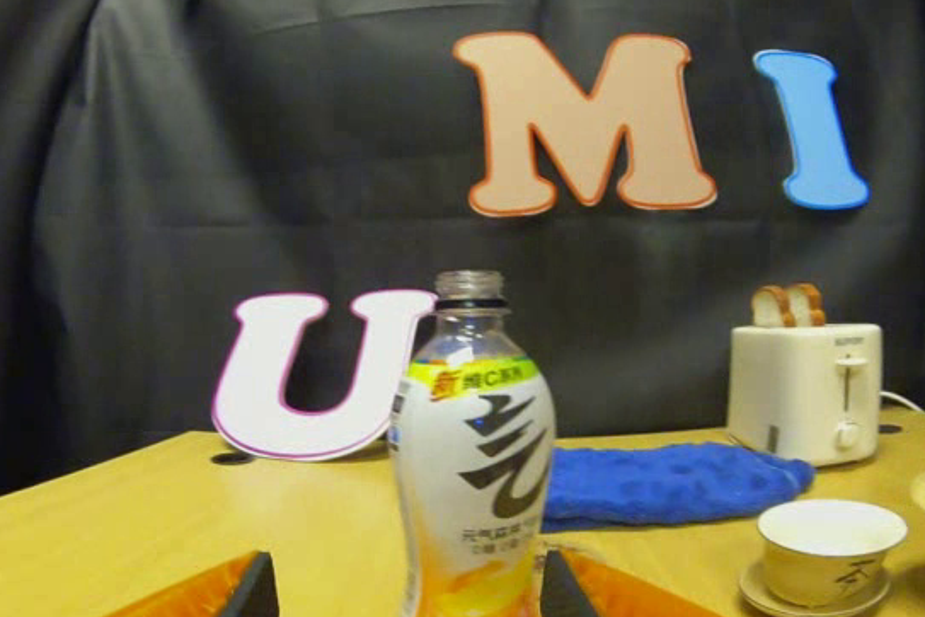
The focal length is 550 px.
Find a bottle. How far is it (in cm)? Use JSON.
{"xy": [472, 433], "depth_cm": 18.5}
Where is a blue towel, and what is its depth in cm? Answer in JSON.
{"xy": [668, 484], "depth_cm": 42.7}
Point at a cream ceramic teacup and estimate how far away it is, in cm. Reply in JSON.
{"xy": [828, 536], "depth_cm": 22.9}
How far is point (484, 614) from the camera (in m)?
0.179
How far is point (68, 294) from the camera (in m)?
0.797
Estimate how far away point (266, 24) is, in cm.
82.5
